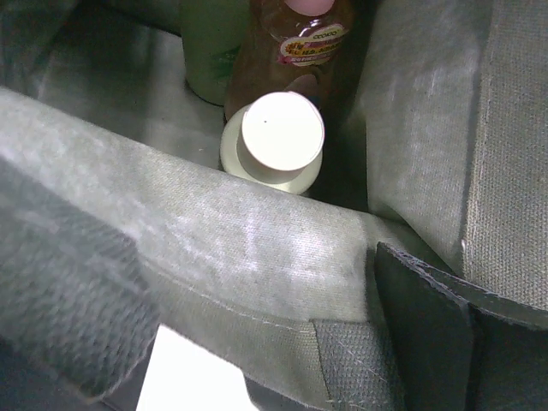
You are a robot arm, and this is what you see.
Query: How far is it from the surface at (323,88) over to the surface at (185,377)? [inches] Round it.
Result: 11 in
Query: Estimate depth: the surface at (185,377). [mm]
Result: 298 mm
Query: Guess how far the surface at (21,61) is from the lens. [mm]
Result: 274 mm
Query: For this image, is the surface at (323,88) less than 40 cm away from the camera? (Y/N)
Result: Y
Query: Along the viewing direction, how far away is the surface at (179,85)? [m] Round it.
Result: 0.33 m
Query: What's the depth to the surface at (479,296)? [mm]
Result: 86 mm
